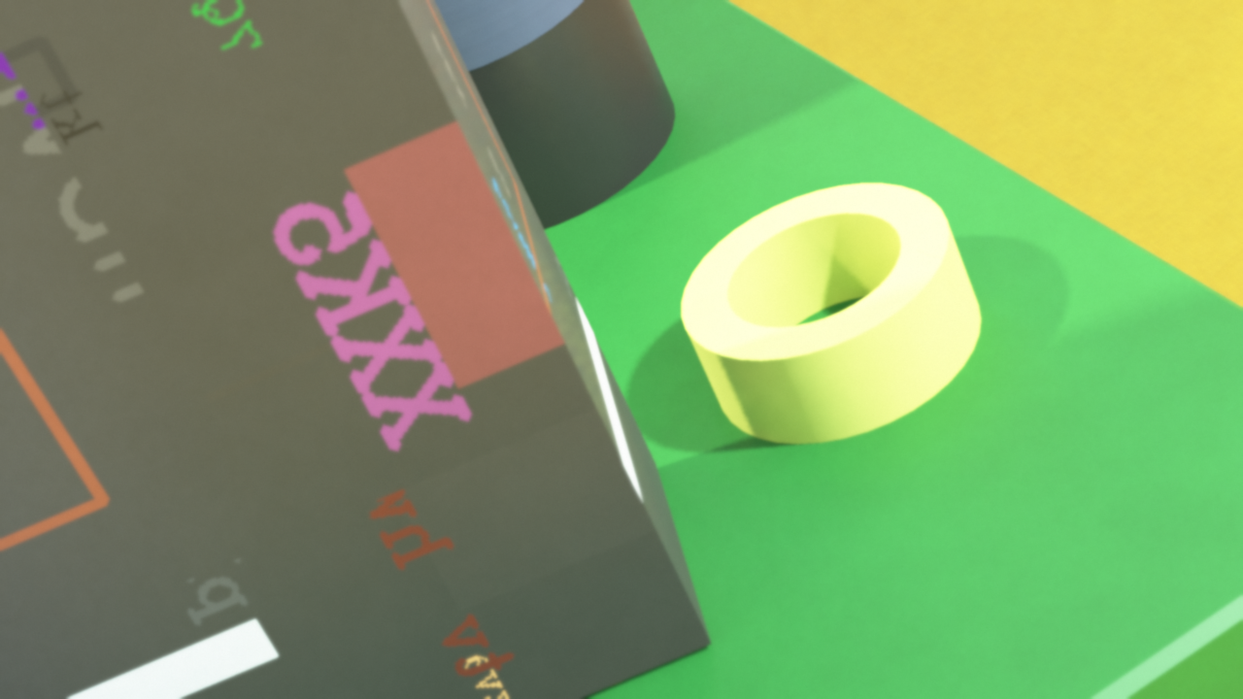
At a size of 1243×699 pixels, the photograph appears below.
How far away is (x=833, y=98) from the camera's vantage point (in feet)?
1.75

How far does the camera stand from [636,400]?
474mm

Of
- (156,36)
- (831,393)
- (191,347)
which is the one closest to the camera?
(156,36)

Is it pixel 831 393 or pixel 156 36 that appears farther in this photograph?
pixel 831 393

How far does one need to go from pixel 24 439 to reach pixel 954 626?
0.14 meters

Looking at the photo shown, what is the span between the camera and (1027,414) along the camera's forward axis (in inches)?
16.86

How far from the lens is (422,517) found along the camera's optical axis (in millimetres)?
389

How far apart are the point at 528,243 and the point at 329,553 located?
0.183 feet

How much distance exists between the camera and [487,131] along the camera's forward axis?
0.40 metres

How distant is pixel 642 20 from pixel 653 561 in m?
0.22

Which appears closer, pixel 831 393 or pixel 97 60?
pixel 97 60

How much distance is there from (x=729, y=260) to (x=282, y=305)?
118 mm

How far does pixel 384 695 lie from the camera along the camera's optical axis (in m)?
0.41

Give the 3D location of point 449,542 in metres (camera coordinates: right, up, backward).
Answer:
(-0.026, -0.029, -0.392)

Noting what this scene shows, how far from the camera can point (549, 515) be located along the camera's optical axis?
0.39 m

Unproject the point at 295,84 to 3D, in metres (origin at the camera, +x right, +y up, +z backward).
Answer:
(-0.044, 0.036, -0.349)

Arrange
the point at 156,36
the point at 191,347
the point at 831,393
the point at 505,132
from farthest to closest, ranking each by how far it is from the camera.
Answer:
the point at 505,132
the point at 831,393
the point at 191,347
the point at 156,36

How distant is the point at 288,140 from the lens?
353 millimetres

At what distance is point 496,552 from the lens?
1.295 ft

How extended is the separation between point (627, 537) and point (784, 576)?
34 mm

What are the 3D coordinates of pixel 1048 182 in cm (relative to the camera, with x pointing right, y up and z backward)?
(30.1, 11.8, -182.1)

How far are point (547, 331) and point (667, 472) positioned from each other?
0.08m
